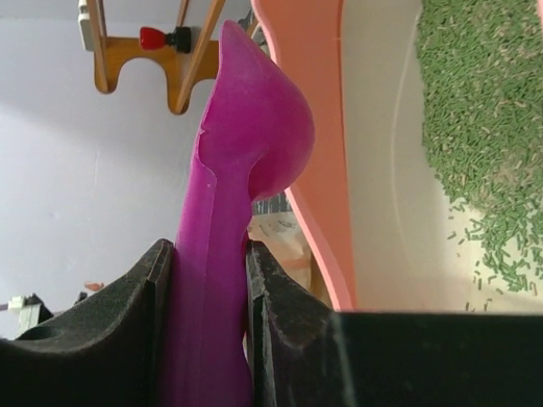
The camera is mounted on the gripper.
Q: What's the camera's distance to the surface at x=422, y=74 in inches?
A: Approximately 14.7 inches
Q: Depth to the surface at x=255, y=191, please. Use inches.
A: Approximately 6.4 inches
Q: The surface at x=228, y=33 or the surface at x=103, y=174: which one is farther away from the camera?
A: The surface at x=103, y=174
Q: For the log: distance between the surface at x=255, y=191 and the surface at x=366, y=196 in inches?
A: Approximately 8.8 inches
